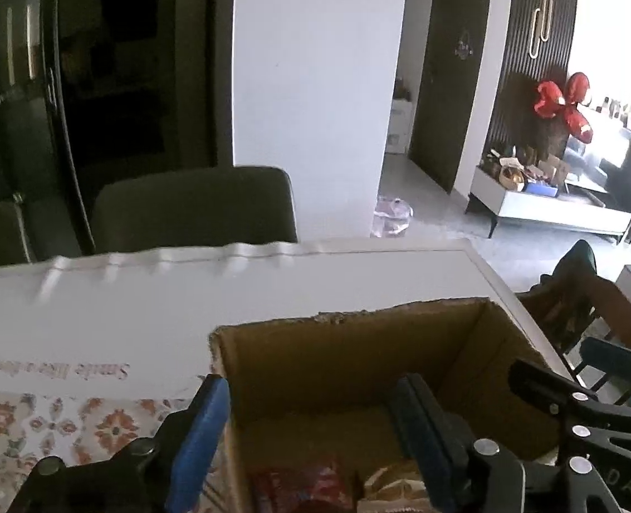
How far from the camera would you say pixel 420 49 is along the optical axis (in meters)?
2.892

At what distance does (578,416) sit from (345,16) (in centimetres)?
127.1

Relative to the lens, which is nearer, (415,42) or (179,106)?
(179,106)

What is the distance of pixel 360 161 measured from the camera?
1.342 m

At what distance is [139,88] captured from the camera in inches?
45.69

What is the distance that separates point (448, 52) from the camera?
250.7 cm

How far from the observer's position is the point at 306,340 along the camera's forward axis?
23.9 cm

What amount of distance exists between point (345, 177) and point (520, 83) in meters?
1.707

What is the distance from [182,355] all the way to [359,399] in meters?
0.214

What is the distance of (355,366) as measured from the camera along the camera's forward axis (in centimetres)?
27.1

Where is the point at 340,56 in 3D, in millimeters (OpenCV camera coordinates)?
(89, -717, 1073)

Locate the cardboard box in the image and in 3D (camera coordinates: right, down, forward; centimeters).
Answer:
[362, 361], at (3.9, 8.5, 26.9)

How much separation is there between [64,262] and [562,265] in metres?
0.957

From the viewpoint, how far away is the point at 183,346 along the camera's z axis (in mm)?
387

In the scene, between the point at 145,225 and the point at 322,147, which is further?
the point at 322,147

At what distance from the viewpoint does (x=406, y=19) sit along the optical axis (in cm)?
301.6

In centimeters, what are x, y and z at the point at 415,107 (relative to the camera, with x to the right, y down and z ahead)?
(100.7, -153.1, 315.5)

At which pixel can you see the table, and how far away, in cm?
[151, 305], 44.0 cm
